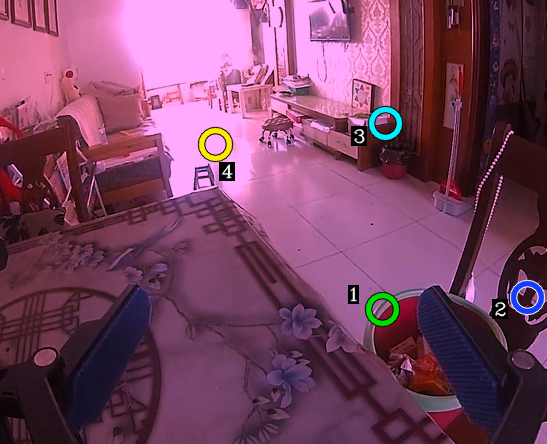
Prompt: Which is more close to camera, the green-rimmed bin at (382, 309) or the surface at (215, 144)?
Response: the green-rimmed bin at (382, 309)

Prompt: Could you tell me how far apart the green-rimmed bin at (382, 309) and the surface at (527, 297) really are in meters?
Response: about 0.31m

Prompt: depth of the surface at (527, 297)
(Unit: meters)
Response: about 0.50m

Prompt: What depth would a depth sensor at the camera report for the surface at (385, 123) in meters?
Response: about 2.62m

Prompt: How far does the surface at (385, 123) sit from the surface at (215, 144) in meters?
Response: about 1.90m

